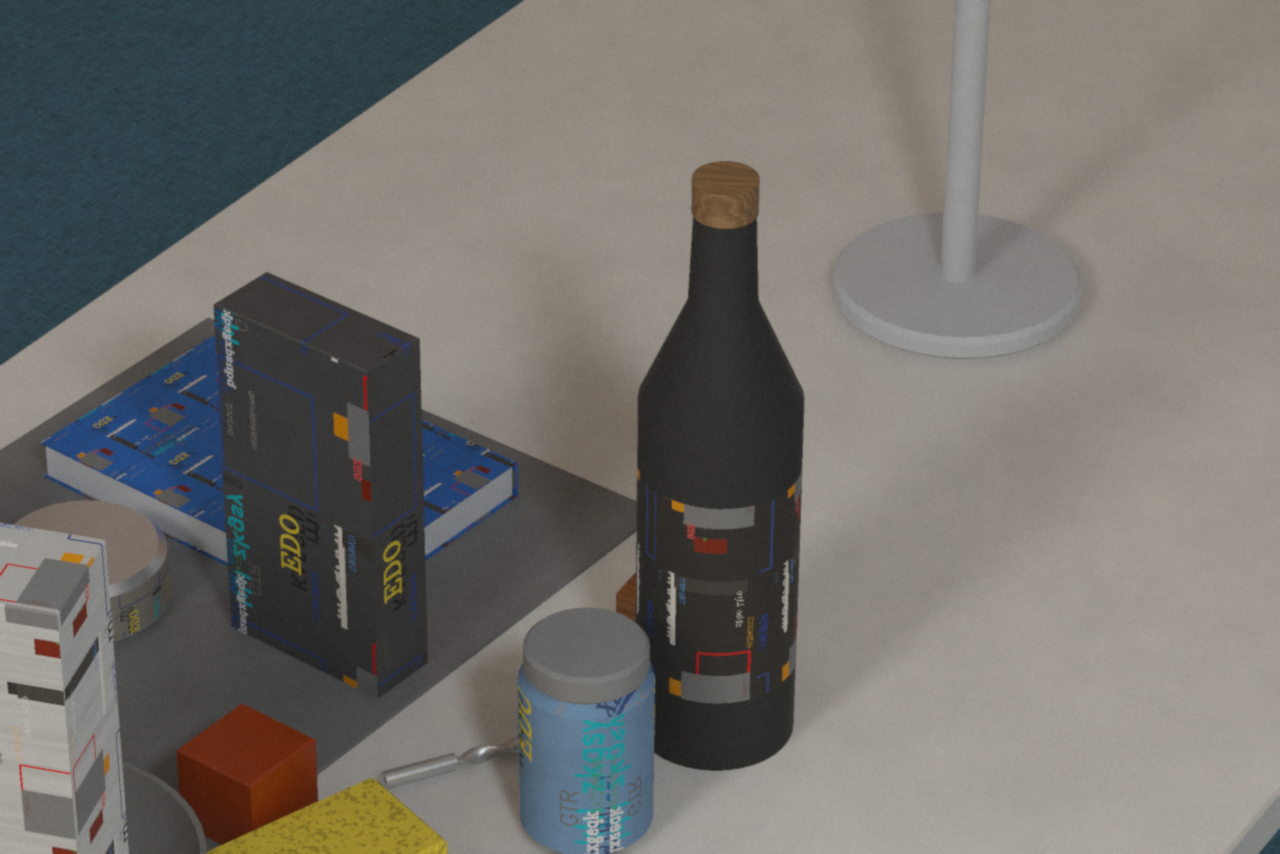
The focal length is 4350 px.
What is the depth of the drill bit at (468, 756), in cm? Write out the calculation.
Physical size ≈ 6.9 cm
Opposite edges: (381, 780), (517, 744)
Size in pixels = sqrt((517 - 381)^2 + (780 - 744)^2) = 141 px
Depth = focal length * physical size / size in pixels = 4350 * 6.9 / 141 = 212.9 cm
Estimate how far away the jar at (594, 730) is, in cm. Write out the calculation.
Physical size ≈ 6.1 cm
Opposite edges: (518, 730), (653, 730)
Size in pixels = 653 - 518 = 135 px
Depth = focal length * physical size / size in pixels = 4350 * 6.1 / 135 = 196.6 cm
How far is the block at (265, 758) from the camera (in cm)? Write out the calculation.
Physical size ≈ 6.6 cm
Opposite edges: (182, 796), (311, 738)
Size in pixels = sqrt((311 - 182)^2 + (796 - 738)^2) = 141 px
Depth = focal length * physical size / size in pixels = 4350 * 6.6 / 141 = 203.6 cm
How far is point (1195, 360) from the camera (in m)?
2.35
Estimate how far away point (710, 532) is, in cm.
197.6
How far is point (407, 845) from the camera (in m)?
1.97
